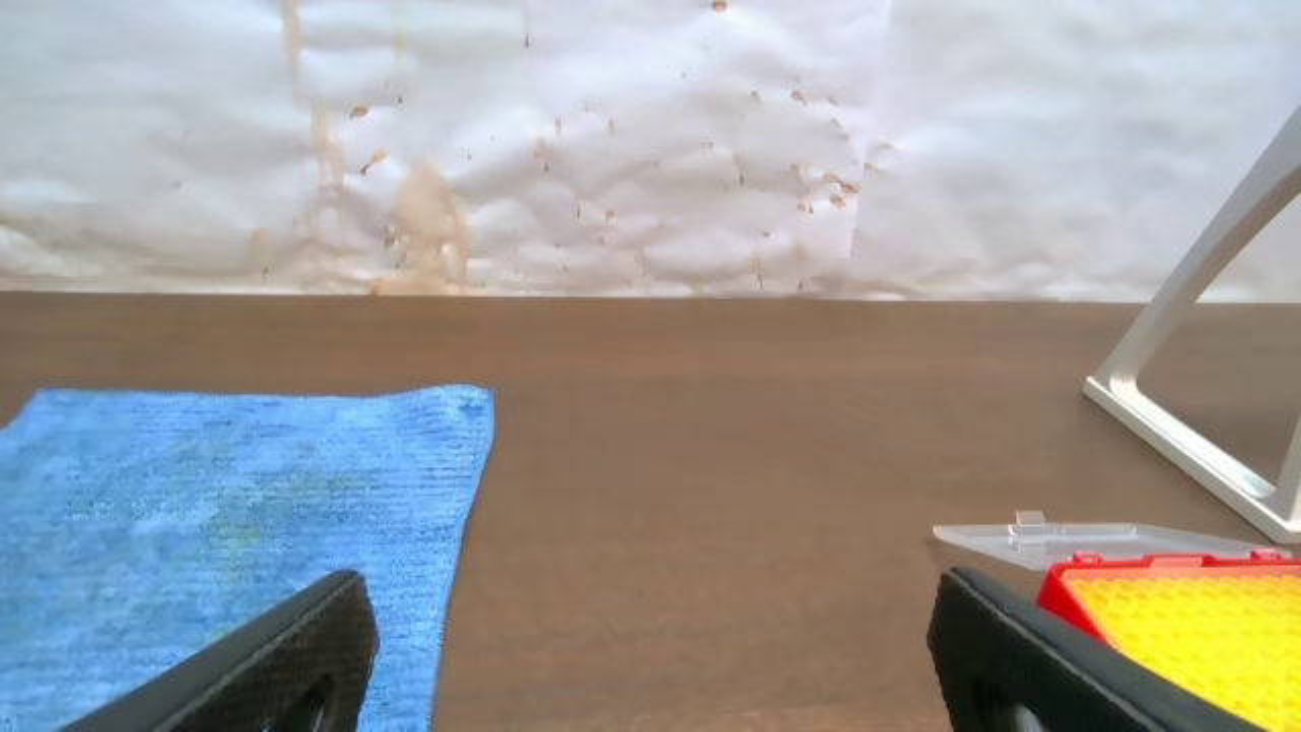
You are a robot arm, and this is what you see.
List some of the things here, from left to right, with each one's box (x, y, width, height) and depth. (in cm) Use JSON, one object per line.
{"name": "blue cloth", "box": [0, 386, 494, 344], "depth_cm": 33.1}
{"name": "clear plastic lid", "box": [933, 510, 342, 59], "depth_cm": 35.4}
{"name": "red and yellow box", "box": [1039, 551, 262, 181], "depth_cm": 23.4}
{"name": "white metal stand", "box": [1083, 108, 218, 435], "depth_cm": 41.3}

